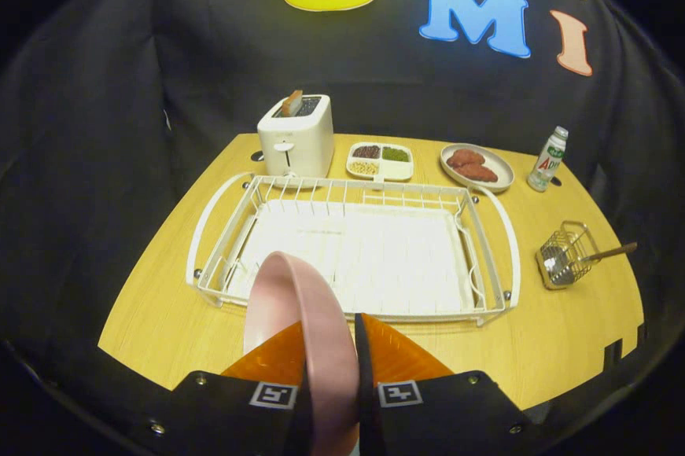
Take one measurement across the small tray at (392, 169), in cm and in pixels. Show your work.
Real size ≈ 16.3 cm
Edges: (347, 158), (413, 165)
Size in pixels = √((413 - 347)² + (165 - 158)²) = 66 px
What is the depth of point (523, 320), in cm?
29.0
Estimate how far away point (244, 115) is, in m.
0.752
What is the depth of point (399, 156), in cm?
62.5
